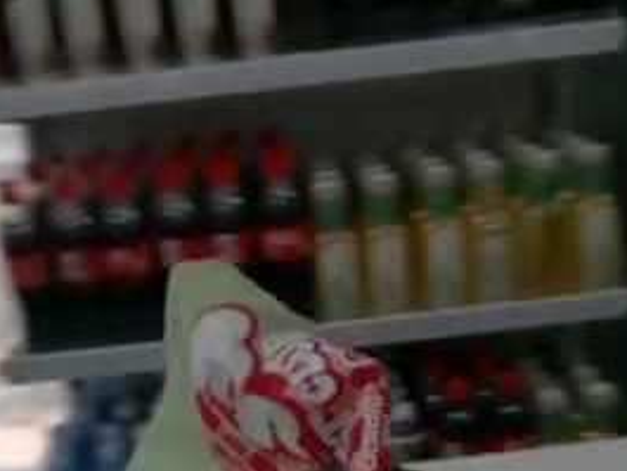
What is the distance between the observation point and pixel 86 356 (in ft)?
3.58

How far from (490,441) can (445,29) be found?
588 mm

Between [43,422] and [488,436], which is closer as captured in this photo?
[488,436]

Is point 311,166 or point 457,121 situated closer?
point 311,166

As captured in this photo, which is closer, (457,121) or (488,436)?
(488,436)

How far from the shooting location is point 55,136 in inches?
54.77

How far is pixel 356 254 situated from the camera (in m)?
1.10

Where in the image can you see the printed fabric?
[270, 396]

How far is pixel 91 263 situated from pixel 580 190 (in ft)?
2.27

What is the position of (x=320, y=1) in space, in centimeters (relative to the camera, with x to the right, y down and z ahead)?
(0.9, -31.0, 106.6)

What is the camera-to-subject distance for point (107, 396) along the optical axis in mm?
1308

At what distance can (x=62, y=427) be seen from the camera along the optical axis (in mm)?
1201

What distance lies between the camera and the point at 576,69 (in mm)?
1403

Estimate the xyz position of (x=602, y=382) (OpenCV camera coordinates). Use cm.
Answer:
(43.4, 22.1, 115.9)

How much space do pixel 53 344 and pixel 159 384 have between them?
0.824 feet

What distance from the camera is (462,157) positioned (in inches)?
45.24

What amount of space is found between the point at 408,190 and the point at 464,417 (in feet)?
1.12

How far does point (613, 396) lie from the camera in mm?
1133
